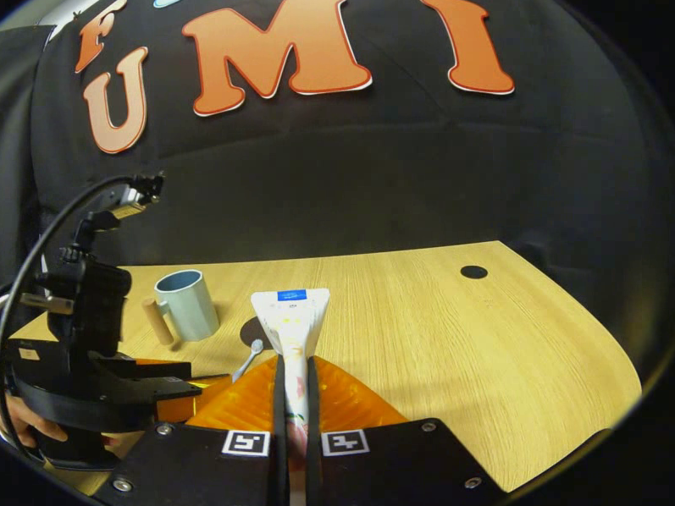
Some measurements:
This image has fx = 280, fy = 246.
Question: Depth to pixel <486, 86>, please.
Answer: That's 34.4 cm.

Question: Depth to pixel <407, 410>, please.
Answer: That's 20.7 cm.

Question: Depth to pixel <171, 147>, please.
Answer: That's 46.2 cm.

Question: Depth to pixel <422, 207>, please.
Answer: That's 50.1 cm.

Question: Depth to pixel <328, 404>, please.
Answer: That's 9.0 cm.

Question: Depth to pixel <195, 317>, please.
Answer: That's 31.8 cm.

